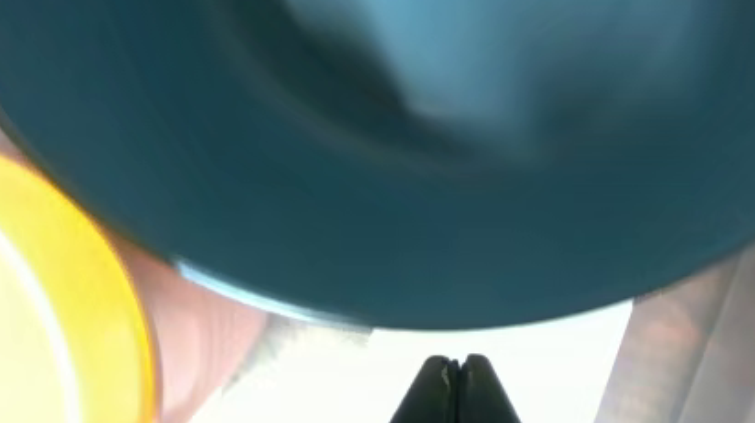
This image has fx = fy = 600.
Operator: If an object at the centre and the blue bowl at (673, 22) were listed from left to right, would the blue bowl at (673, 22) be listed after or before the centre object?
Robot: After
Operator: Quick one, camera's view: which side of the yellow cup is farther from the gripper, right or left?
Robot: Left
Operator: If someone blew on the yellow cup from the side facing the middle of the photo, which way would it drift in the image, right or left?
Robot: Left
